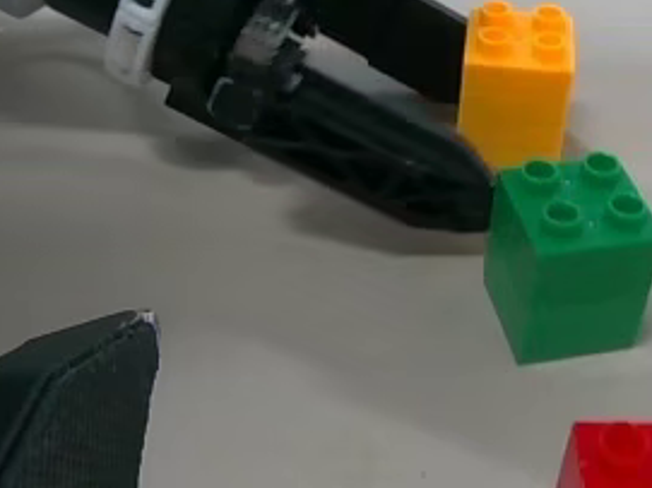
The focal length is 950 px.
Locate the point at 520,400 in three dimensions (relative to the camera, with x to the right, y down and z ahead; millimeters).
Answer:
(44, 36, 214)

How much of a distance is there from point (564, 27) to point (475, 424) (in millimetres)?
122

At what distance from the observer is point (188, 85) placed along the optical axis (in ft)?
0.802

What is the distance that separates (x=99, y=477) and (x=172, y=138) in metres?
0.208

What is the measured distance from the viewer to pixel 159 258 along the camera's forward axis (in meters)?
0.245

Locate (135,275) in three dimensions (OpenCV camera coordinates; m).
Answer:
(-0.047, 0.008, 0.241)

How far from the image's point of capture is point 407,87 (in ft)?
1.005

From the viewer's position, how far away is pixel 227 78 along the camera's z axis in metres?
0.237

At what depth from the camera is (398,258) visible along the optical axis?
0.244 m

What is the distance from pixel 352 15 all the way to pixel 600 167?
0.323ft

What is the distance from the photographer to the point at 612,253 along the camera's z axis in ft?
0.676

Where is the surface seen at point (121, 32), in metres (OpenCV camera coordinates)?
(-0.050, -0.052, 0.238)

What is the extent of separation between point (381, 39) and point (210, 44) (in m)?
0.068

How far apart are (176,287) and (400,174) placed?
62mm

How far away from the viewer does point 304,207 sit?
0.851 ft

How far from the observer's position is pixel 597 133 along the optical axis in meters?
0.281

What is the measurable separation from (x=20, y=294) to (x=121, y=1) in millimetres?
76

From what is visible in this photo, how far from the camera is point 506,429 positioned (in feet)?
0.680
